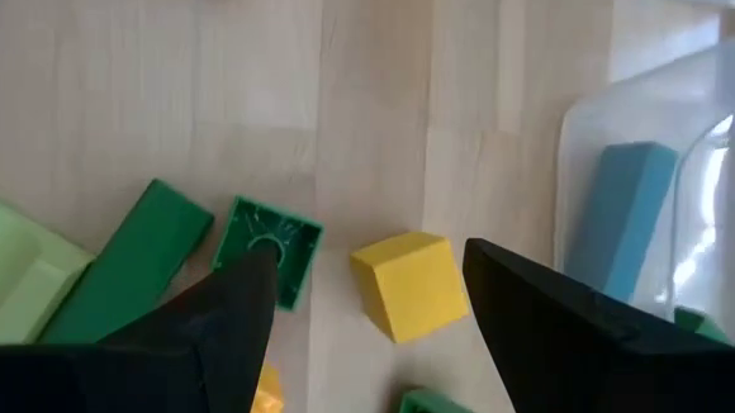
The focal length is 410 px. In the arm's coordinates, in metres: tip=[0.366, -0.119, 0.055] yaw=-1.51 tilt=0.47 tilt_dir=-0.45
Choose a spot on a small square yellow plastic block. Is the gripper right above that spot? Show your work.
Small square yellow plastic block: at (403, 267)
Spot straight below the gripper: (322, 250)
Error right in the picture ≈ 0.023 m
Error up in the picture ≈ -0.004 m
Picture right, in the arm's axes = (cos(yaw), sin(yaw)) = (cos(-1.51), sin(-1.51)) = (0.061, -0.998)
Picture up, in the arm's axes = (-sin(yaw), cos(yaw)) = (0.998, 0.061)
Move = error right × picture right + error up × picture up = 0.023 × (0.061, -0.998) + (-0.004) × (0.998, 0.061) = (-0.003, -0.023) m
Goal = tip + move = (0.366, -0.119) + (-0.003, -0.023) = (0.363, -0.142) m
Distance to move = √((-0.003)² + (-0.023)²) = 0.023 m
Lined up (within 0.02 m)? 0.023 ≥ 0.02, so no
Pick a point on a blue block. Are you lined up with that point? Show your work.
Blue block: at (638, 164)
Spot straight below the gripper: (322, 250)
Error right in the picture ≈ 0.130 m
Error up in the picture ≈ 0.035 m
Picture right, in the arm's axes = (cos(yaw), sin(yaw)) = (cos(-1.51), sin(-1.51)) = (0.061, -0.998)
Picture up, in the arm's axes = (-sin(yaw), cos(yaw)) = (0.998, 0.061)
Move = error right × picture right + error up × picture up = 0.130 × (0.061, -0.998) + 0.035 × (0.998, 0.061) = (0.043, -0.128) m
Goal = tip + move = (0.366, -0.119) + (0.043, -0.128) = (0.409, -0.247) m
Distance to move = √(0.043² + (-0.128)²) = 0.135 m
Lined up (within 0.02 m)? 0.135 ≥ 0.02, so no
